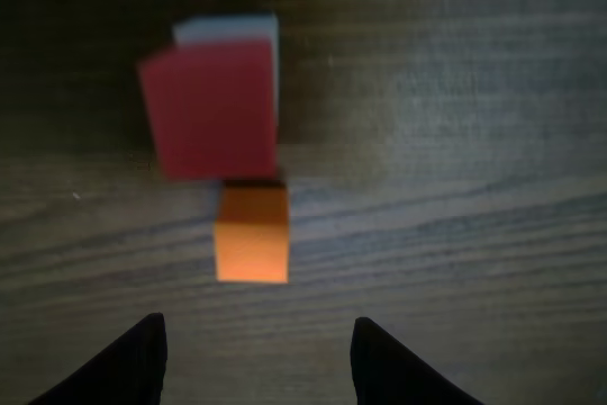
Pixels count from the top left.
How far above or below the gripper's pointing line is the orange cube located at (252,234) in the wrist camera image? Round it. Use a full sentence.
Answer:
From the hand camera's perspective, the orange cube located at (252,234) is offset from the gripper centerline by 1 cm up.
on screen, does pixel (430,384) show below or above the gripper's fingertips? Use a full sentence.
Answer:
In the picture, pixel (430,384) is below the gripper's fingertips.
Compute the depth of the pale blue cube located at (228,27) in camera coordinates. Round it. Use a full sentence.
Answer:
The pale blue cube located at (228,27) appears at a camera distance of 11 cm.
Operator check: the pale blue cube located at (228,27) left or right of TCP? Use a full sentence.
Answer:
The pale blue cube located at (228,27) is positioned to the gripper's left.
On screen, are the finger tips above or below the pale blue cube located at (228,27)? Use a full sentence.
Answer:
In the photo, the finger tips are below the pale blue cube located at (228,27).
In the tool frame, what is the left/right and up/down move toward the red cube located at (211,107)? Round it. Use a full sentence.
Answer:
The sideways and vertical offset from the gripper's axis to the red cube located at (211,107) is 1 cm left and 6 cm up.
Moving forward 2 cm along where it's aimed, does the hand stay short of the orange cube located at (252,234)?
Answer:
yes
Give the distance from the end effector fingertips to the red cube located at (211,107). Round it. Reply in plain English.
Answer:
Distance from the fingertips to the red cube located at (211,107): 6 cm.
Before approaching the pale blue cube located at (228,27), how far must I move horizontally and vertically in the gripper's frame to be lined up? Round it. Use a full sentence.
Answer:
The in-plane displacement from the gripper axis to the pale blue cube located at (228,27) amounts to 1 cm left and 7 cm up.
